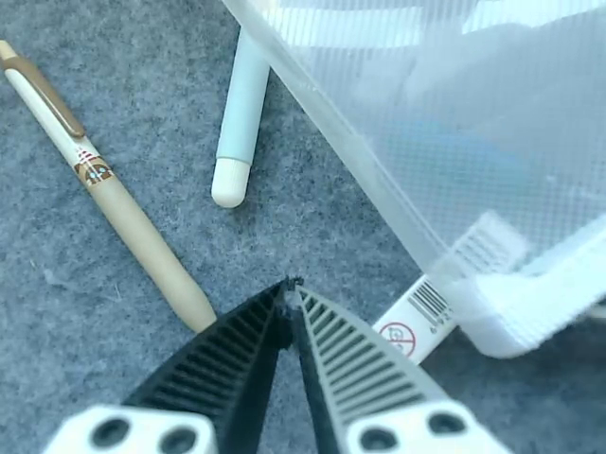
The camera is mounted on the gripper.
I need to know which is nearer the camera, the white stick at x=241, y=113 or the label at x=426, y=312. the label
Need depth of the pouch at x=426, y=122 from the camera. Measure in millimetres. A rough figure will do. ~129 millimeters
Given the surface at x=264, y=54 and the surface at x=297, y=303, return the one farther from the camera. the surface at x=264, y=54
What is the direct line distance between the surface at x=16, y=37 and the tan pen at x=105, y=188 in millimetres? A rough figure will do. ~77 millimeters
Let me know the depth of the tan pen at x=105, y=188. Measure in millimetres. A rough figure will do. ~140 millimeters
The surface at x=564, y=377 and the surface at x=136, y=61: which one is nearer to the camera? the surface at x=564, y=377
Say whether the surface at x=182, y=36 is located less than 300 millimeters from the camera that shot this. yep
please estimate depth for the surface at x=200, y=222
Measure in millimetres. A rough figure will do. ~143 millimeters
